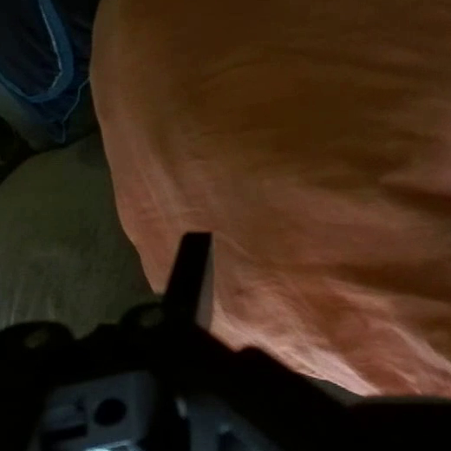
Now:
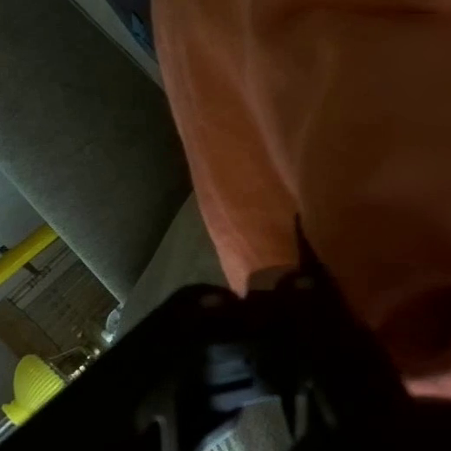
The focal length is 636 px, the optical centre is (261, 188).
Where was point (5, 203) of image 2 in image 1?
out of view
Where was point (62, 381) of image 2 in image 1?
out of view
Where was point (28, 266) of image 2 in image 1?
out of view
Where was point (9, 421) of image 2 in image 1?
out of view
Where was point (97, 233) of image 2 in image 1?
out of view
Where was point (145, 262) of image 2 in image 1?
out of view
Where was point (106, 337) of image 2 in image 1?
out of view
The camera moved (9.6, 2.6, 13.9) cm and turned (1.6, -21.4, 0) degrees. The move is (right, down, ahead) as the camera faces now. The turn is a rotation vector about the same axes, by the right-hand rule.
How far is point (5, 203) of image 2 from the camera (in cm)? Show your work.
Same point in image 1: out of view, so can't triangulate
Depth by eye ≈ 322.6 cm
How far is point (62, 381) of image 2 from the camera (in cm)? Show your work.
Same point in image 1: out of view, so can't triangulate
Depth by eye ≈ 147.4 cm
